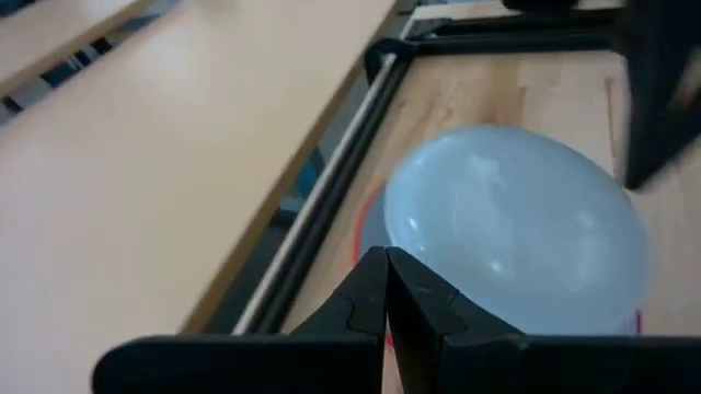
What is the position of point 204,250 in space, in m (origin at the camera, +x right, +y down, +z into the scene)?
(-0.152, 0.051, 0.361)

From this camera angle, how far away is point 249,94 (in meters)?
0.563

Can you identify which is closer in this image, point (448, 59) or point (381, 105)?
point (381, 105)

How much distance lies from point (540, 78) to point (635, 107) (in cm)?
32.8

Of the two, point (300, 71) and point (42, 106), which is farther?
point (42, 106)

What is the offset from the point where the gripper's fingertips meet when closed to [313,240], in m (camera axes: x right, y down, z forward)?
(-0.047, 0.018, 0.220)

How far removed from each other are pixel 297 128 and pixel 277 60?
0.725ft

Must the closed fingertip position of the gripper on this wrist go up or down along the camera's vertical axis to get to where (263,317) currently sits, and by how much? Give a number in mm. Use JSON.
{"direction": "down", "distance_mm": 78}

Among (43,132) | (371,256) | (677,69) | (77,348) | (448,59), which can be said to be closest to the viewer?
(371,256)

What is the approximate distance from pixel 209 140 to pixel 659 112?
1.596ft

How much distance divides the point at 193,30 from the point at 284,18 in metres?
0.261

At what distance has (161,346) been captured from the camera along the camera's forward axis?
0.110ft

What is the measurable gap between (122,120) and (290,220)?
1.461 ft

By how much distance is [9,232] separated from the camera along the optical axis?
464 millimetres

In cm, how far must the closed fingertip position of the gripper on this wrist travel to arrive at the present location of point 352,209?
25.3

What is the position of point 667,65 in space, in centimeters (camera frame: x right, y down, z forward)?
(12.0, -5.2, 13.5)

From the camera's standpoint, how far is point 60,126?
65.7 centimetres

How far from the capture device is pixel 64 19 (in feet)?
3.376

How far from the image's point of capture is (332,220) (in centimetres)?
35.6

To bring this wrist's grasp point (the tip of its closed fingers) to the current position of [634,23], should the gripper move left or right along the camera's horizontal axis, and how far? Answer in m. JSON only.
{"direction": "right", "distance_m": 0.108}

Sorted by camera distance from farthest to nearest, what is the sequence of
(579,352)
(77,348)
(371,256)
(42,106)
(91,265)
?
(42,106) > (91,265) > (77,348) > (371,256) > (579,352)

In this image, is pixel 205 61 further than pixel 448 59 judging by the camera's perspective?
Yes

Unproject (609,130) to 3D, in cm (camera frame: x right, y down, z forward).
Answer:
(25.5, -6.9, 35.0)

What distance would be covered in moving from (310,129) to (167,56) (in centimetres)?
52.9

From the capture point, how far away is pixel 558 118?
37.7 cm

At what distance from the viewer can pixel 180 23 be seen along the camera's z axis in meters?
0.922

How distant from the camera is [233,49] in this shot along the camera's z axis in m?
0.703
